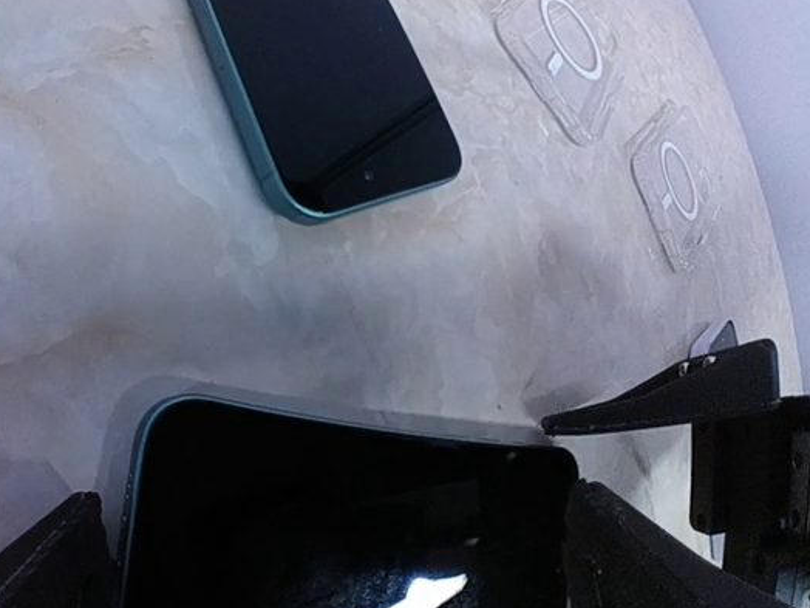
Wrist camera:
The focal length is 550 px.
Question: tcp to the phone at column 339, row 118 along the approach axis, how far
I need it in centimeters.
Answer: 8.3 centimeters

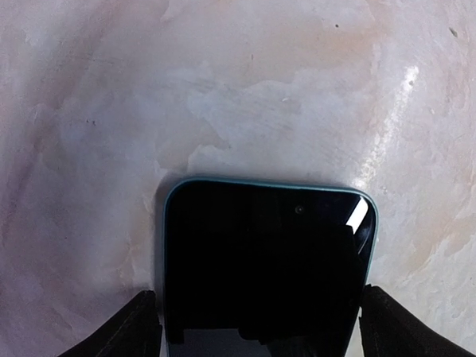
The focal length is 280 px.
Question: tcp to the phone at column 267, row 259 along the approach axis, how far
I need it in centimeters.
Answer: 0.8 centimeters

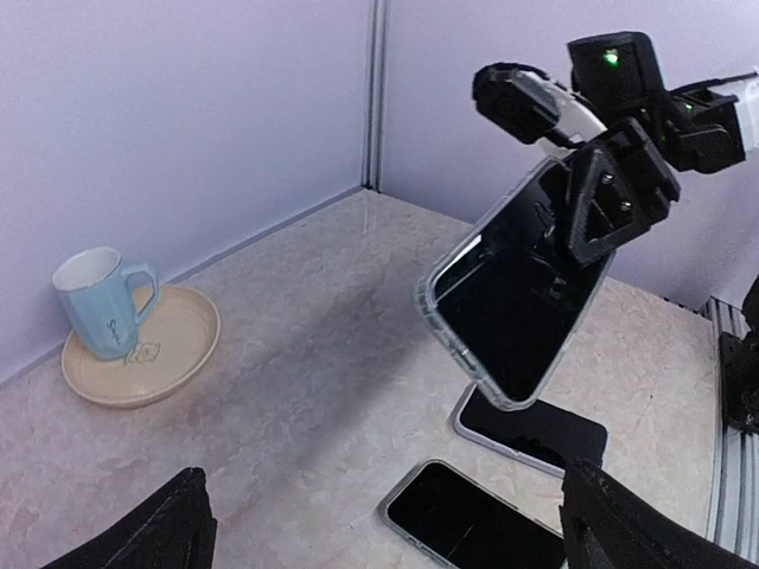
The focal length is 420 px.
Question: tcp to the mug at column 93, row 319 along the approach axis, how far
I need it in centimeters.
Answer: 24.9 centimeters

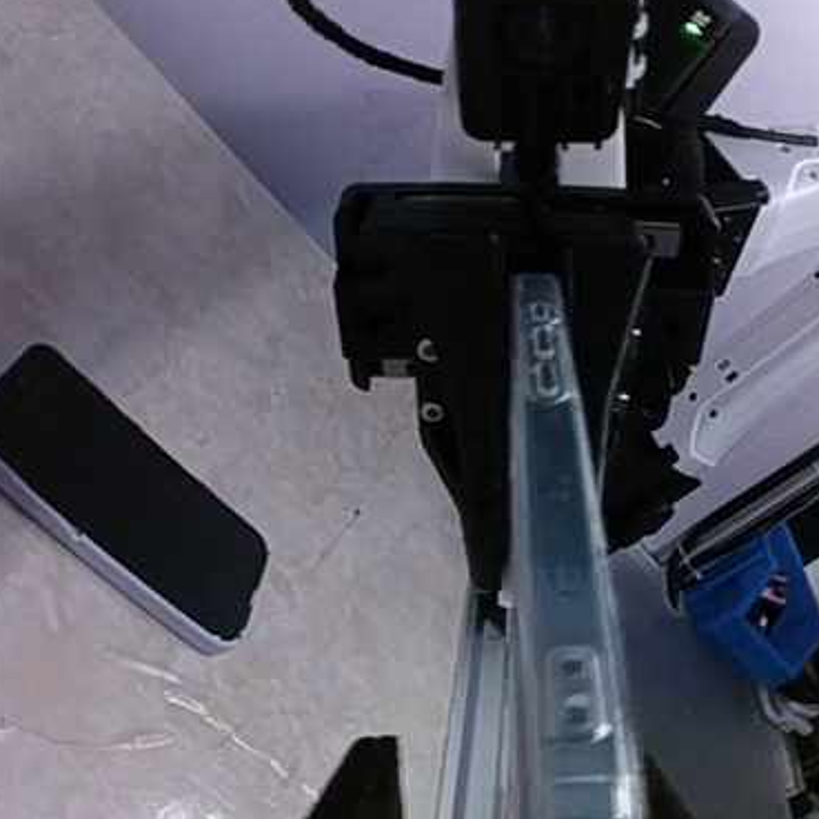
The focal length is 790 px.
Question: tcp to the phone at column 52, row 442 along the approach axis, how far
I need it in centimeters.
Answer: 18.4 centimeters

